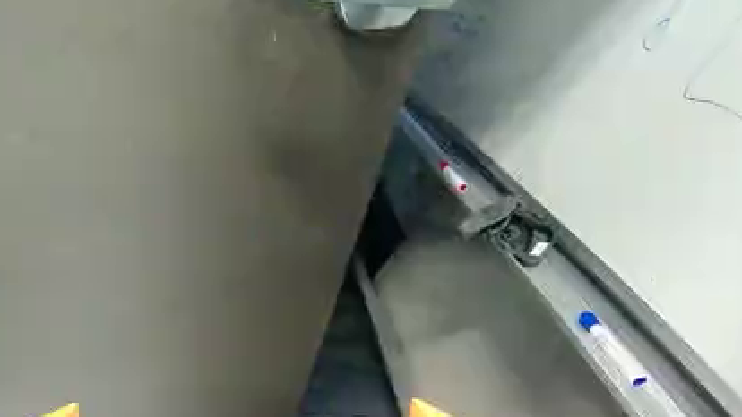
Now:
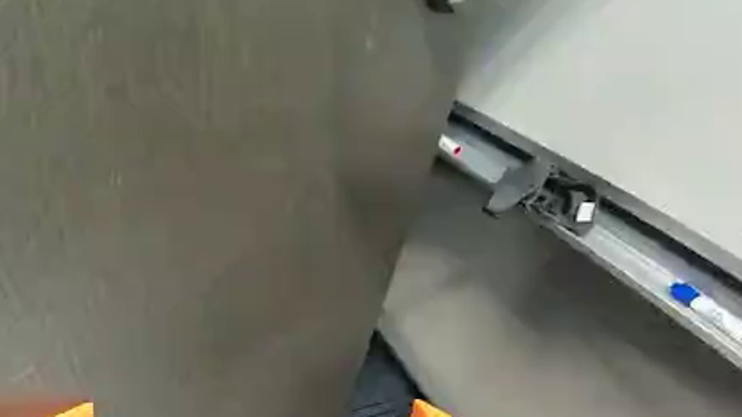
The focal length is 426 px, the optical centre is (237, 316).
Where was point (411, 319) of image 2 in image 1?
[418, 352]
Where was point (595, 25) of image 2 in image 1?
[580, 93]
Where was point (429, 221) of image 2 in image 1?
[454, 263]
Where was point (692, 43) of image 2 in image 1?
[639, 111]
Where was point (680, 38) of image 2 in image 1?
[632, 107]
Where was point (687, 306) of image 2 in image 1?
[587, 333]
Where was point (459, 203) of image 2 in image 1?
[480, 249]
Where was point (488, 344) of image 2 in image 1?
[471, 382]
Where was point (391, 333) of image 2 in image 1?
[397, 361]
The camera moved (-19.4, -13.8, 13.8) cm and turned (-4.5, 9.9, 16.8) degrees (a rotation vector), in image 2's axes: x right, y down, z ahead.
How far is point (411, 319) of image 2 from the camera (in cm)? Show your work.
In image 1: (418, 352)
Lens distortion: small
Without the rotation = (418, 352) rotated by (4.5, -9.9, -16.8) degrees = (335, 277)
Parallax in x = 335 − 411 = -76 px
Pixels from centre = 335 − 237 = 98 px
Depth = (focal length × move right − pixels from centre × move ahead) ÷ parallax = (426 × (-19.4) − 98 × 13.8) ÷ (-76) = (-8264.4 − 1352.4) ÷ (-76) = -9616.8 ÷ (-76) = 126.5 cm
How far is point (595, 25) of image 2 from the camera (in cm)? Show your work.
In image 1: (580, 93)
Lens distortion: too large to triangulate
Depth by eye ≈ 56.3 cm
